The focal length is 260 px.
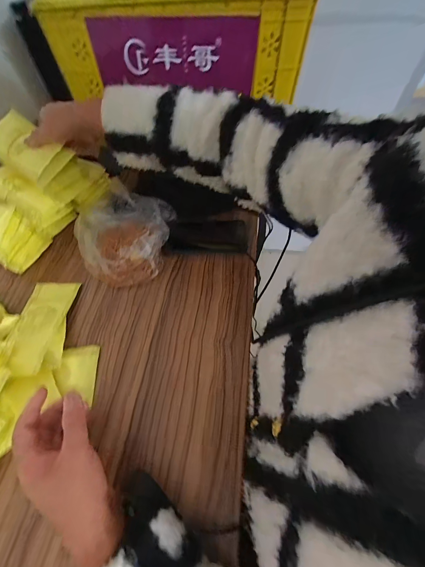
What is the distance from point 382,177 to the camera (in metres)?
0.175

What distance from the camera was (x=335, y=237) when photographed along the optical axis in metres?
0.202

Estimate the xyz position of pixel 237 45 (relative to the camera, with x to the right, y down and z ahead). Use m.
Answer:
(0.040, -0.405, 0.450)

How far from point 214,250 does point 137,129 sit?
0.265m

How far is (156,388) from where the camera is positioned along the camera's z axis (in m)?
0.360

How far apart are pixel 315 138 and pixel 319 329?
17.7 centimetres

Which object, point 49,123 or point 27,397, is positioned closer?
point 27,397

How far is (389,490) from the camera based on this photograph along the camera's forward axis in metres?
0.166

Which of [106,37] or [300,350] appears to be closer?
[300,350]

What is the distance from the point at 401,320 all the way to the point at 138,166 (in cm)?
37.8

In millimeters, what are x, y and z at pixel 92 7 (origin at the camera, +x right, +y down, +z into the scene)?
(-196, -446, 411)

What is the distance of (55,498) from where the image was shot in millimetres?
214

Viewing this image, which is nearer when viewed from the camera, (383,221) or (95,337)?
(383,221)

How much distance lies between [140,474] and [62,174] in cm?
50.5

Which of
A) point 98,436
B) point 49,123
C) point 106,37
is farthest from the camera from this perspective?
point 106,37

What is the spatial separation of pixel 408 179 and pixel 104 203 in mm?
462

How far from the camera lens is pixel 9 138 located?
43.6 cm

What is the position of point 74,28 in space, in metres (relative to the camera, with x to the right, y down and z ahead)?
(-0.237, -0.432, 0.430)

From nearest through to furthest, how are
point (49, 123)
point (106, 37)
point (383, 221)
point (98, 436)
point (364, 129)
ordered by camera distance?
point (383, 221), point (364, 129), point (98, 436), point (49, 123), point (106, 37)

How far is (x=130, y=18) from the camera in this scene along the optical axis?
418 millimetres

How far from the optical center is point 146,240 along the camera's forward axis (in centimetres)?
44.6

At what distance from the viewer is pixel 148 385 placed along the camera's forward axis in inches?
14.19

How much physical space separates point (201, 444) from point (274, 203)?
31.0 cm
